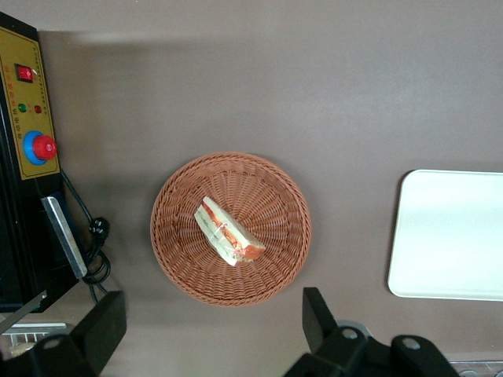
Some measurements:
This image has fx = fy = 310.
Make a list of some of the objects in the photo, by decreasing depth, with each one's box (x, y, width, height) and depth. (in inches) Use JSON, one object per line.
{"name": "white tray", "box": [388, 170, 115, 131], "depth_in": 24.0}
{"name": "brown wicker basket", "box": [150, 152, 161, 154], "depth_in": 23.1}
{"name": "wrapped sandwich", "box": [194, 196, 71, 70], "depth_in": 19.8}
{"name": "black control box", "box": [0, 13, 78, 300], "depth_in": 19.7}

